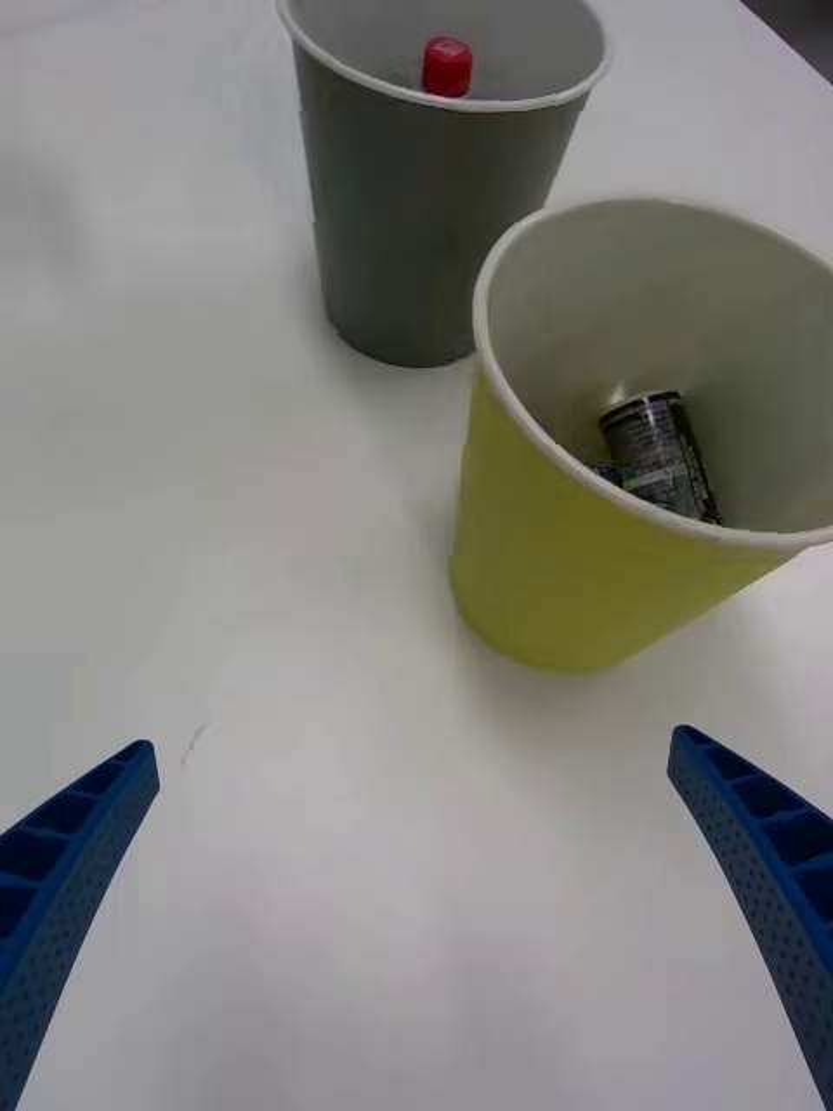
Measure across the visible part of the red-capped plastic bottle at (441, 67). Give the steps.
Actual size ≈ 3.0 cm
Edge pixels: (424, 66), (471, 70)
Apparent size = √((471 - 424)² + (70 - 66)²) = 47 px
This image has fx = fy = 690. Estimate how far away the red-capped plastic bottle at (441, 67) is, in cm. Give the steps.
Depth = focal length · actual size / apparent size = 690 · 3.0 / 47 = 44.0 cm
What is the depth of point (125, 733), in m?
0.391
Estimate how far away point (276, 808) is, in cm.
38.9
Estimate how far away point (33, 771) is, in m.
0.370
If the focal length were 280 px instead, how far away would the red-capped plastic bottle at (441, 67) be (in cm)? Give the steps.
Depth = focal length · actual size / apparent size = 280 · 3.0 / 47 = 17.9 cm
